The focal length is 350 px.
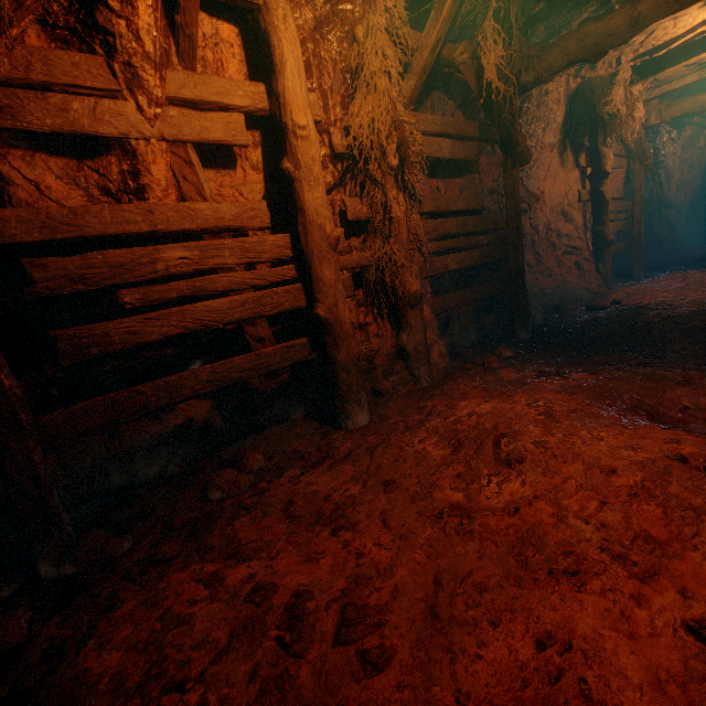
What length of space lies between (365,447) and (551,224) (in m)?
6.89

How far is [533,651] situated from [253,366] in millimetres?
2716

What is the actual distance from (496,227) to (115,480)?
19.7ft

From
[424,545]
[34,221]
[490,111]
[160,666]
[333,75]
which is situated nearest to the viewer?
[160,666]

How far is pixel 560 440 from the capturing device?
2.53 metres

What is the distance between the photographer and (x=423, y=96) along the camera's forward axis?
5.02 m

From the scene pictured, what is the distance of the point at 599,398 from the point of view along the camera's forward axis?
3229 millimetres

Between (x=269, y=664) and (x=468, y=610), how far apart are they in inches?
36.6

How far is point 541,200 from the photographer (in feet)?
22.5

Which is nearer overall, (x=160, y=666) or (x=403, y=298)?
(x=160, y=666)

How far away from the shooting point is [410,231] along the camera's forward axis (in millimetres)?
3947

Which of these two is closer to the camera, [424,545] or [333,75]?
[424,545]

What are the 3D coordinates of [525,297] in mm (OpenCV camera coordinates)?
(2824, -911, 5773)

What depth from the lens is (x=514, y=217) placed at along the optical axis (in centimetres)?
555

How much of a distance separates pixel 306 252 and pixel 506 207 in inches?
153

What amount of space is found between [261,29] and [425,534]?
4.17 m

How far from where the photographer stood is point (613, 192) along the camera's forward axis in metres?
8.55

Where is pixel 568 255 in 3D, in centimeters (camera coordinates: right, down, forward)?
(482, -218, 789)

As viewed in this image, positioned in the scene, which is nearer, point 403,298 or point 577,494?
point 577,494

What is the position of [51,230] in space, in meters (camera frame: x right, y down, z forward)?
(-2.02, -0.82, 2.37)

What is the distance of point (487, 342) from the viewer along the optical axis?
623cm

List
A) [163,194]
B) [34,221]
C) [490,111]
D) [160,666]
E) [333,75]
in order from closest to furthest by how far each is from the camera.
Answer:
[160,666] → [34,221] → [163,194] → [333,75] → [490,111]

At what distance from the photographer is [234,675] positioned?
147 cm
